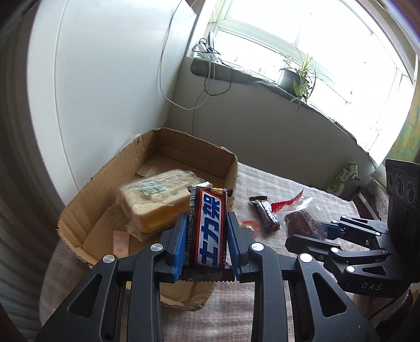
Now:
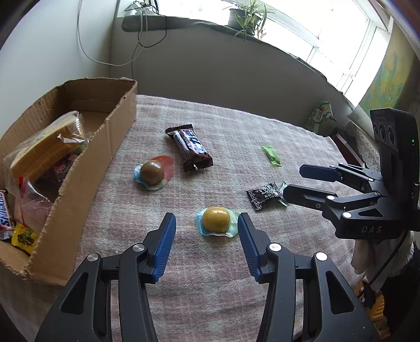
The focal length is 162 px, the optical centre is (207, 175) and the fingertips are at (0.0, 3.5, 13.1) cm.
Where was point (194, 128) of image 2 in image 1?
[267, 199]
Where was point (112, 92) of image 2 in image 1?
[209, 155]
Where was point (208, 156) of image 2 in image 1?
[279, 223]
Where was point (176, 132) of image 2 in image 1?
[259, 203]
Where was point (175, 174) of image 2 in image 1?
[258, 234]
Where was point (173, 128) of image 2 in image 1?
[255, 198]
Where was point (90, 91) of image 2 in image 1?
[184, 146]
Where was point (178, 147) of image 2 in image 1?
[260, 215]
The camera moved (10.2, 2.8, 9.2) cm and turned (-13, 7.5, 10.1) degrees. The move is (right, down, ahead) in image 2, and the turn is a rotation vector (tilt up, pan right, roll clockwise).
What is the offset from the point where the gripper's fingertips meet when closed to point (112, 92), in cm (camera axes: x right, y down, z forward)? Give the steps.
Match in image 1: (209, 155)
Lens distortion: too large to triangulate
Depth by eye ≈ 19.6 cm
Right of the camera ≈ -14.8 cm
Down from the camera ≈ -12.9 cm
Offset = (right, down, depth) - fingertips = (-14.8, -12.9, 19.6) - (0.0, 3.5, 13.1) = (-14.8, -16.4, 6.5) cm
If I closed now, would that point be between the fingertips? no
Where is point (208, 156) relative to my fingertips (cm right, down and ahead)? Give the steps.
Match in image 1: (279, 223)
Lens distortion: too large to triangulate
Depth by eye ≈ 19.8 cm
Right of the camera = (x - centre x) × depth / focal length = (208 - 207) × 19.8 / 162 = 0.1 cm
Down from the camera = (y - centre y) × depth / focal length = (156 - 175) × 19.8 / 162 = -2.3 cm
Offset = (right, down, depth) - fingertips = (0.1, -2.3, 19.8) - (0.0, 3.5, 13.1) = (0.1, -5.8, 6.7) cm
If I closed now, would that point be between the fingertips? no
